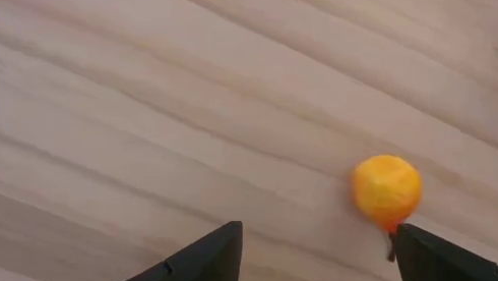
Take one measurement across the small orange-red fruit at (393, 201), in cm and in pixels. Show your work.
Real size ≈ 2.8 cm
Edges: (368, 217), (422, 184)
Size in pixels = √((422 − 368)² + (217 − 184)²) = 63 px
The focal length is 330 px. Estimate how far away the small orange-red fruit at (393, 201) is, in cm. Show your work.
Distance from the camera = focal length × real size / size in pixels = 330 × 2.8 / 63 = 14.7 cm
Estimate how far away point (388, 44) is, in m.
0.174
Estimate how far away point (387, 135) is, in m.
0.170
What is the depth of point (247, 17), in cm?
16.5
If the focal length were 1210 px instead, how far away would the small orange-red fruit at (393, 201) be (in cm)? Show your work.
Distance from the camera = focal length × real size / size in pixels = 1210 × 2.8 / 63 = 53.8 cm
